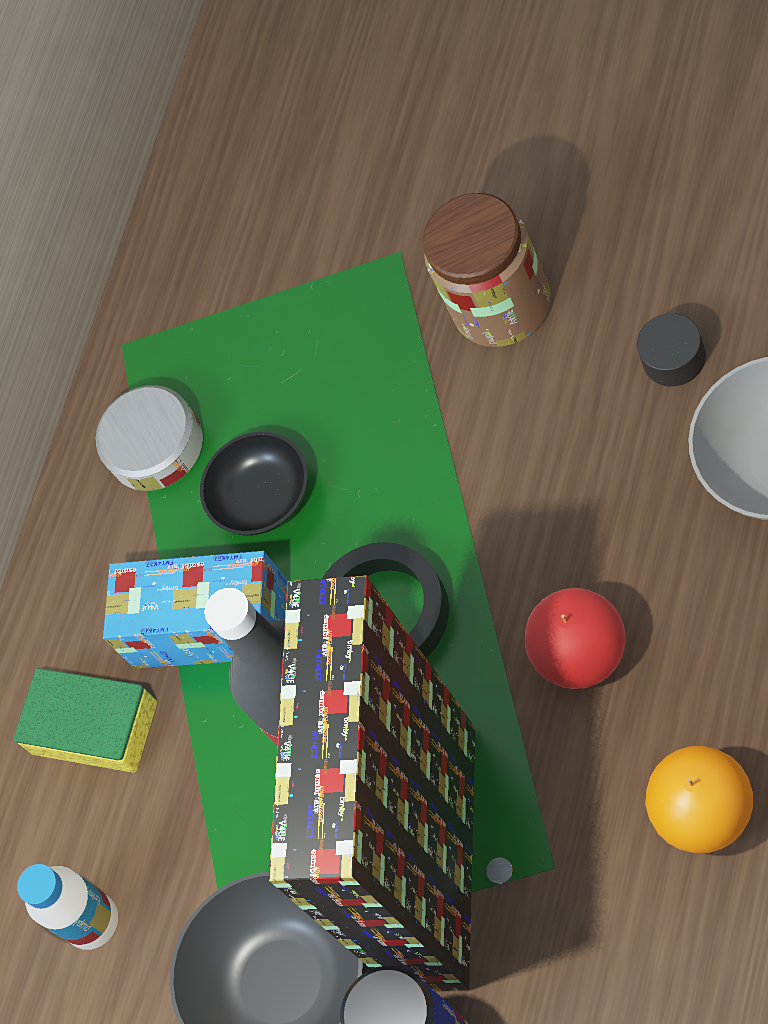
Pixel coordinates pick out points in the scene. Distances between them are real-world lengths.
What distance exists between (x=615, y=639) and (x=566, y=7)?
2.028 ft

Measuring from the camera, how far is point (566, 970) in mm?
1659

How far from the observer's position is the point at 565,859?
5.556 feet

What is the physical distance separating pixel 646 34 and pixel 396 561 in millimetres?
526

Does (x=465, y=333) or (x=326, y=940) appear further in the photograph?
(x=465, y=333)

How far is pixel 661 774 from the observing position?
1.63 meters

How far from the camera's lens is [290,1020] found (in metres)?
1.69

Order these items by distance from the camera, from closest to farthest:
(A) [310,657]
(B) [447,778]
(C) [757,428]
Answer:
(A) [310,657]
(B) [447,778]
(C) [757,428]

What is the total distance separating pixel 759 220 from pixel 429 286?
27.7cm

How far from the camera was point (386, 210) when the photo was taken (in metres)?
1.98

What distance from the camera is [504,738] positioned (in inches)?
68.67

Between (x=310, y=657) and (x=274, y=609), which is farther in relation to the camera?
(x=274, y=609)

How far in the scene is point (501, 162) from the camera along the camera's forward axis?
196.3 centimetres

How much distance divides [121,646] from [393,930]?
15.62 inches

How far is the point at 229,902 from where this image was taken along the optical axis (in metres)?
1.72

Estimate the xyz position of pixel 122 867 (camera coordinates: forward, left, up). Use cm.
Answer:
(178.7, 20.3, -27.5)

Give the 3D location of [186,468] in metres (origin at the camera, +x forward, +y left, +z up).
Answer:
(1.908, 0.163, 0.036)
